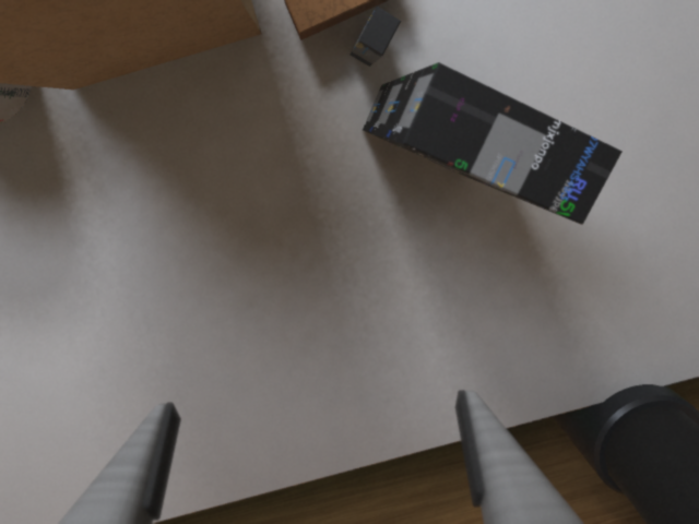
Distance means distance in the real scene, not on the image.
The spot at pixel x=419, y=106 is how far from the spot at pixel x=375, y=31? 11 centimetres.
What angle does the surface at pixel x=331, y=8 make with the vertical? 90 degrees.
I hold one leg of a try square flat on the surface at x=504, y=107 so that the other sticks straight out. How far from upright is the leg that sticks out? 0 degrees.
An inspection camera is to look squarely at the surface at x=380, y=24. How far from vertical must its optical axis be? 0 degrees.
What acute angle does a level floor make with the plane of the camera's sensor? 16 degrees.
